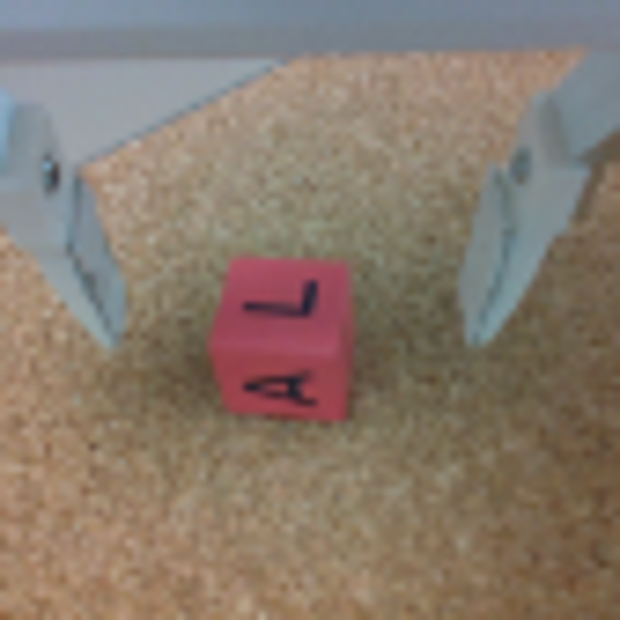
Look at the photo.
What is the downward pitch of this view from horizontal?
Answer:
51°
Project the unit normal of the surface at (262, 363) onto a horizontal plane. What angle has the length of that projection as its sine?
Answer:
88°
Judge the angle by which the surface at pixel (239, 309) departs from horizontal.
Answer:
4°
